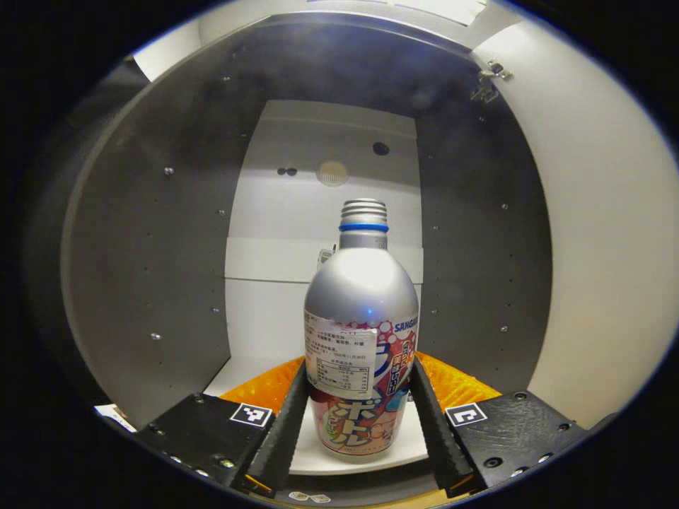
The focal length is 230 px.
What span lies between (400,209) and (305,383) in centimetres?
35.1

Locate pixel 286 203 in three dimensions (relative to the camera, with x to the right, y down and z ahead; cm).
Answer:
(-9.0, -9.6, 36.0)

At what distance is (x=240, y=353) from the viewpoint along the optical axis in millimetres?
332

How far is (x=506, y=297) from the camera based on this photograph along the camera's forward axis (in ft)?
0.616

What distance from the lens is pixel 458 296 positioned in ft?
0.895

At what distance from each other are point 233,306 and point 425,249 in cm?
34.4

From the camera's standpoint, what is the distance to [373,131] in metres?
0.391

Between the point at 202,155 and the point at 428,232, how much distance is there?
0.364 m

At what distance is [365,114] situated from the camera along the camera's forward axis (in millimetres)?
393

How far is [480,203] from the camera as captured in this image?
0.235m

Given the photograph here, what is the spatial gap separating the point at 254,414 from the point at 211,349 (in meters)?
0.256

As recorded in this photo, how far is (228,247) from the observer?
340 millimetres

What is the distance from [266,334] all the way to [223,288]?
0.362 ft

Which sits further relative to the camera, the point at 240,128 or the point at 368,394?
the point at 240,128

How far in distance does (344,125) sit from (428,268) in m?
0.354

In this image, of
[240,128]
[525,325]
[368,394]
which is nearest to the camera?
[368,394]

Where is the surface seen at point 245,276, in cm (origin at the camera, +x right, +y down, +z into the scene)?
(-15.3, 3.9, 34.2)

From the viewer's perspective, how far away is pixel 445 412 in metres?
0.064

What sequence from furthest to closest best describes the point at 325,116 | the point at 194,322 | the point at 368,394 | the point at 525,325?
the point at 325,116, the point at 194,322, the point at 525,325, the point at 368,394

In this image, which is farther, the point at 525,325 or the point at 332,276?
the point at 525,325

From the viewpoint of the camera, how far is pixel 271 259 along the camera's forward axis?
0.349 meters

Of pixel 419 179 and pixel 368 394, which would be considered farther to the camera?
pixel 419 179

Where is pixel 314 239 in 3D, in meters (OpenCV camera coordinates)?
(-0.041, -0.028, 0.360)
